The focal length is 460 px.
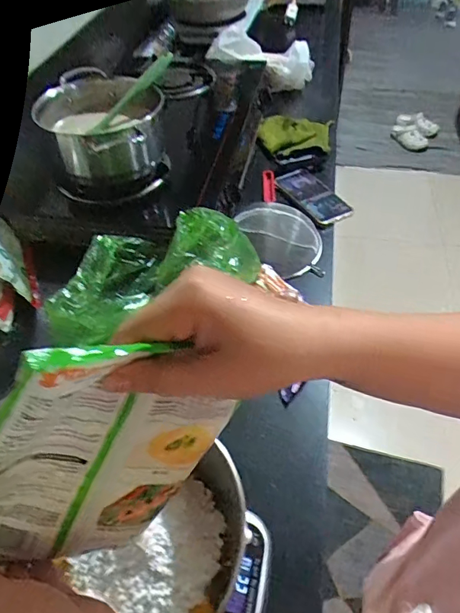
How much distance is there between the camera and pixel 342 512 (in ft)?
4.26

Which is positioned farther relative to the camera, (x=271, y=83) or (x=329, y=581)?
(x=271, y=83)

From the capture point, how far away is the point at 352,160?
258.2cm

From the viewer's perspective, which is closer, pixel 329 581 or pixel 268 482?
pixel 329 581

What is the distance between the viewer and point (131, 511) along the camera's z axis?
1.061 ft

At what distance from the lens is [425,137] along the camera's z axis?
2576 mm

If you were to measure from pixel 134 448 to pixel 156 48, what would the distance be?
1385mm

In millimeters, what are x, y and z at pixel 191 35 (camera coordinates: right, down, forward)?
(-130, -921, 1570)

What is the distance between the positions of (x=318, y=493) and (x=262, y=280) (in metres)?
0.88

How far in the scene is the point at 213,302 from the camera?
240 millimetres

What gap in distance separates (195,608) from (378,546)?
966mm

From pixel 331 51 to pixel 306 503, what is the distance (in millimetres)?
1895

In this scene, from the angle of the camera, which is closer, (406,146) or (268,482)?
(268,482)

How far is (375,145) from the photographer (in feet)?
8.59

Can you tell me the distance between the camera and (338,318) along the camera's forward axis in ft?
0.90

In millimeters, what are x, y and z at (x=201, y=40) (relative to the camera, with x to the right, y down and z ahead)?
(-99, -919, 1593)

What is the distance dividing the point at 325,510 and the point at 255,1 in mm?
1832

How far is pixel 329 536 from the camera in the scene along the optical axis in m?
1.27

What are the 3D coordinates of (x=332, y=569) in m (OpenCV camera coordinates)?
(0.262, 0.673, 1.182)

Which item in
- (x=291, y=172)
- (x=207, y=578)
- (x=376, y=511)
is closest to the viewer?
(x=207, y=578)

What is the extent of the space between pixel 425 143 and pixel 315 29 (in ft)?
3.14

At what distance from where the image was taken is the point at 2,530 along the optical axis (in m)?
0.30

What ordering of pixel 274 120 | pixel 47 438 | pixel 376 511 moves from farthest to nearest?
pixel 376 511 > pixel 274 120 > pixel 47 438
